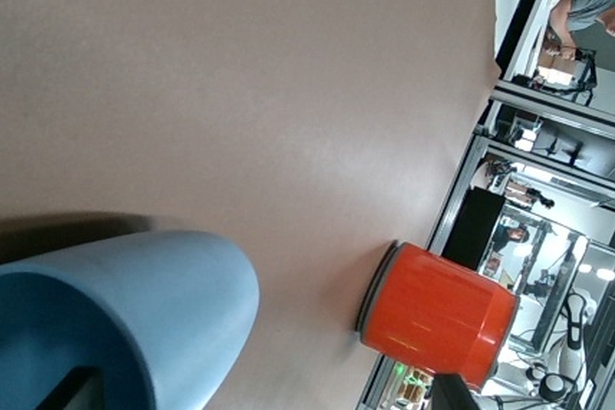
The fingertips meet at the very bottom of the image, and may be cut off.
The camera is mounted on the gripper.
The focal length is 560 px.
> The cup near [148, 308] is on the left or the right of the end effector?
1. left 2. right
1.
